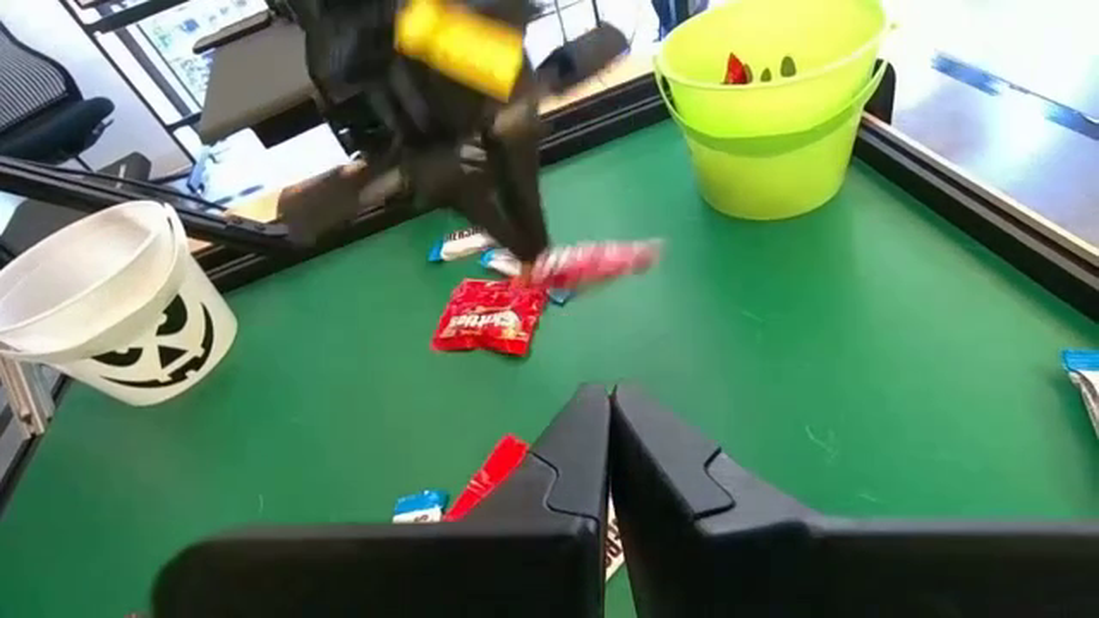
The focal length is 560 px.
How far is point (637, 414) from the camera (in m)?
0.089
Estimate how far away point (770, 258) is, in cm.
39.2
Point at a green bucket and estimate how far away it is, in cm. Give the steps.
Location: (777, 107)
Edges: (670, 110), (862, 110)
Size in the image = 862 - 670 = 192 px
Real size ≈ 12.2 cm
Depth = focal length × real size / size in the image = 560 × 12.2 / 192 = 35.6 cm
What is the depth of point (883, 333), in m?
0.327
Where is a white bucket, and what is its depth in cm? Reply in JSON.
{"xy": [109, 306], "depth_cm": 39.0}
